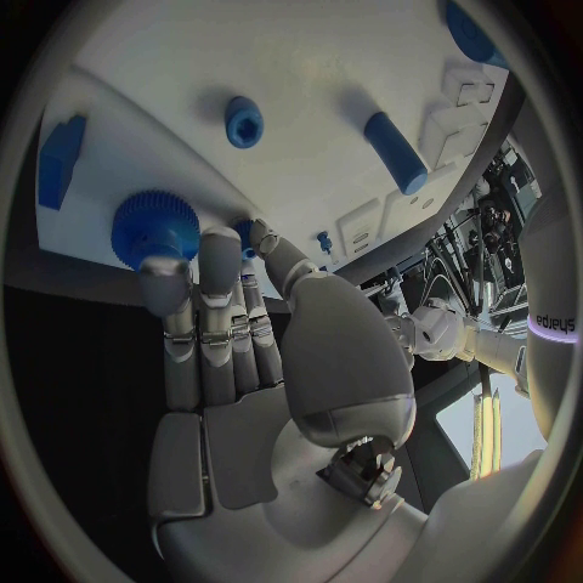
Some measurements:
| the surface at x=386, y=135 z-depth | 58 mm. |
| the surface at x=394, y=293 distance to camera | 1507 mm. |
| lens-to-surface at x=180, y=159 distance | 61 mm. |
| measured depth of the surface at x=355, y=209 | 160 mm. |
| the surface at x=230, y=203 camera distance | 101 mm. |
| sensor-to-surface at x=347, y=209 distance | 156 mm. |
